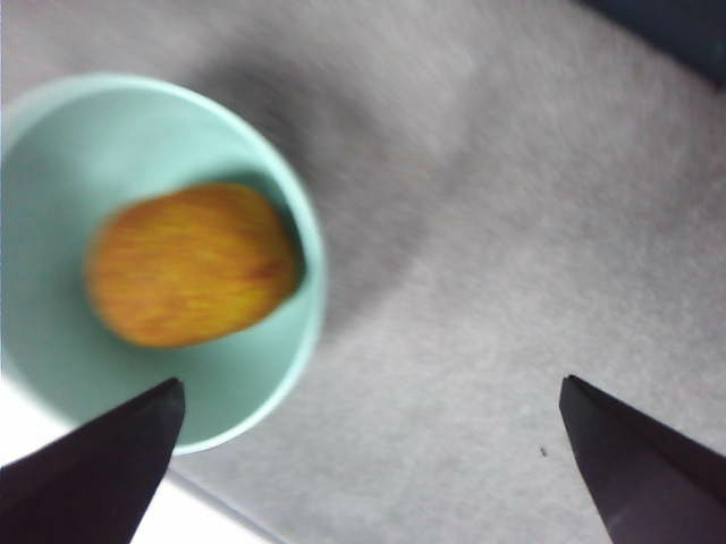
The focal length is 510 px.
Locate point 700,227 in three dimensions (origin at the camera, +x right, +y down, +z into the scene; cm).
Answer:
(11.7, -1.5, 18.3)

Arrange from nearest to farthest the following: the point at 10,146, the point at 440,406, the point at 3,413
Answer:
the point at 10,146
the point at 440,406
the point at 3,413

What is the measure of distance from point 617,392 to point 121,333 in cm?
18.6

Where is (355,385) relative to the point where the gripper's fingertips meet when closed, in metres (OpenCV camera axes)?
(-0.008, 0.019, 0.092)

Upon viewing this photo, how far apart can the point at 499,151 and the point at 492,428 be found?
111 millimetres

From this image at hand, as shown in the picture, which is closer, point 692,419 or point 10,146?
point 10,146

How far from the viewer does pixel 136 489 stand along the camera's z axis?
10.3 cm

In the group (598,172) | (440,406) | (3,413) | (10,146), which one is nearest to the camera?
(10,146)

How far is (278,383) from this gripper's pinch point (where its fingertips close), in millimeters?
50

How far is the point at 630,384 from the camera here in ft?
0.649

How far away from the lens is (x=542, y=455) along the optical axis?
209 millimetres

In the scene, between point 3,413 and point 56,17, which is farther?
point 3,413

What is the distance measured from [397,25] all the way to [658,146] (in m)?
0.102

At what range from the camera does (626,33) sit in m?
0.175

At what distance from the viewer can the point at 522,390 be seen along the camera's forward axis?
0.672 ft

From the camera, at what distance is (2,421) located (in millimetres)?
250

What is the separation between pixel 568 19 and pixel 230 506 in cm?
24.5

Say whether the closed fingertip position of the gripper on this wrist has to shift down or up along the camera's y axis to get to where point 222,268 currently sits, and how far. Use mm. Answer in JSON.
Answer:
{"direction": "up", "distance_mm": 30}

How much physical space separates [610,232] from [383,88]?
0.324ft

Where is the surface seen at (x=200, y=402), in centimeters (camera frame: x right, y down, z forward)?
(-6.2, 4.7, 18.4)

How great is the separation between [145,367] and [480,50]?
0.170 meters

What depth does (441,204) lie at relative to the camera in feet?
0.639

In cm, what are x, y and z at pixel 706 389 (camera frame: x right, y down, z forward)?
(12.6, 4.5, 19.4)

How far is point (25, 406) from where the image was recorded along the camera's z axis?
9.71 inches

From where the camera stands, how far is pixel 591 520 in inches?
8.35

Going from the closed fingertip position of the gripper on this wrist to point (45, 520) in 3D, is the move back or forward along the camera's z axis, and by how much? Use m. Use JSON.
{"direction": "back", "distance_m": 0.045}
